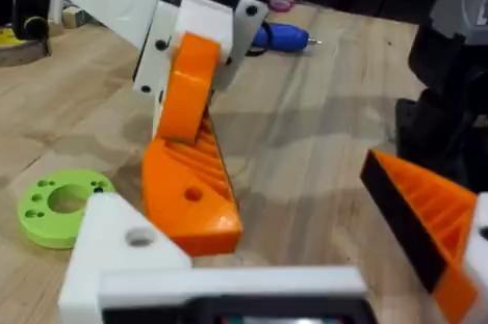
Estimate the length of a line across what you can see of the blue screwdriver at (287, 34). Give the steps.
Physical span ≈ 4.6 cm
Edges: (285, 51), (289, 25)
Span in pixels = √((289 − 285)² + (51 − 25)²) = 26 px
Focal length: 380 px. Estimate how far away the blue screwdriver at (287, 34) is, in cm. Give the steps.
Distance = focal length × physical span ÷ span in pixels = 380 × 4.6 ÷ 26 = 67.2 cm
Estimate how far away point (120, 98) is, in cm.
53.4
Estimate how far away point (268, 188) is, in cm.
40.4
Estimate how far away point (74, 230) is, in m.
0.33
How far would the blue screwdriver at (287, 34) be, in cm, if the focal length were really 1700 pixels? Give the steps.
Distance = focal length × physical span ÷ span in pixels = 1700 × 4.6 ÷ 26 = 300.8 cm
